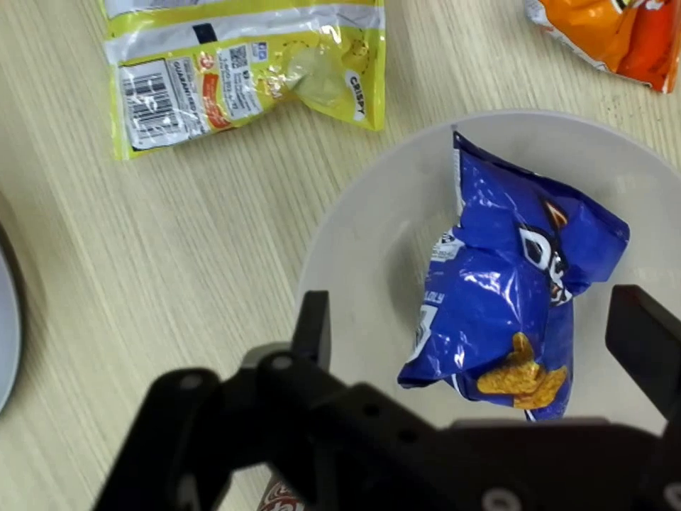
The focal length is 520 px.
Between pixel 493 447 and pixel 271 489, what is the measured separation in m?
0.280

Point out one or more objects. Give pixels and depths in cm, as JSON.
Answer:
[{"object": "shiny blue snack bag", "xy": [501, 284], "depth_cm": 22.8}]

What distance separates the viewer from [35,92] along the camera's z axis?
33.2 cm

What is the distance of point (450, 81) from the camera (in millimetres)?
291

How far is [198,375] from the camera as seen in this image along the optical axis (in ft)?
0.364

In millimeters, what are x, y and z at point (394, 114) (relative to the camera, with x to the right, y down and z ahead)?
(31, -82, 299)

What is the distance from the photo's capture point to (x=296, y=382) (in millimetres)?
108

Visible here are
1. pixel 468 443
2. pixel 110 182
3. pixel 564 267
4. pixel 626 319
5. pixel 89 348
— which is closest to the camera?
pixel 468 443

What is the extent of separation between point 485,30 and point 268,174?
0.489 ft

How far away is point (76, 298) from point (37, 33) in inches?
6.53

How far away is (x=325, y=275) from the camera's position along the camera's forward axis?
309mm

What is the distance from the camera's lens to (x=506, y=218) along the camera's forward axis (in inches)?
8.90

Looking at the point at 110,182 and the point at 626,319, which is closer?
the point at 626,319

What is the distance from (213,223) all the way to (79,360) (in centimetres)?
14.2

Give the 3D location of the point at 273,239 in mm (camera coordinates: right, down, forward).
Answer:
(-42, -10, 329)

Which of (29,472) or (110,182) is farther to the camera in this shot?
(29,472)

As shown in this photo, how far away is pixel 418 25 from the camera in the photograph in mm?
286

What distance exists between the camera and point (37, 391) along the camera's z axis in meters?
0.382
